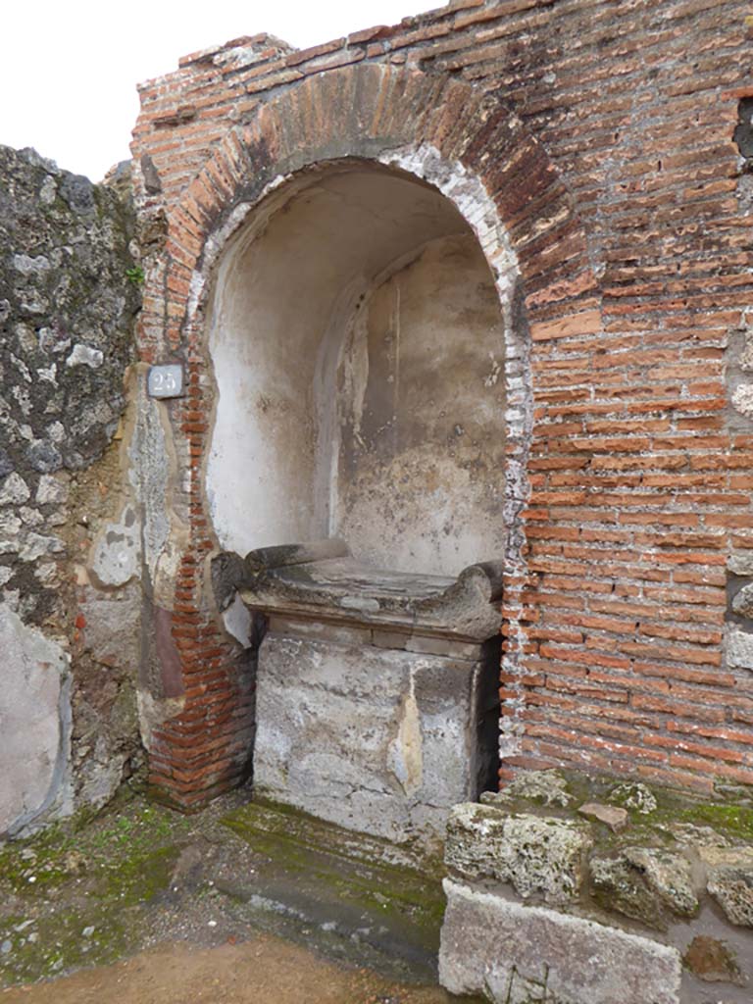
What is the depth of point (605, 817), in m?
2.41
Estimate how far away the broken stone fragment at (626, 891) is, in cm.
208.8
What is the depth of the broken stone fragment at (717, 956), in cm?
199.8
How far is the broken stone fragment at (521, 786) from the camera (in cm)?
263.1
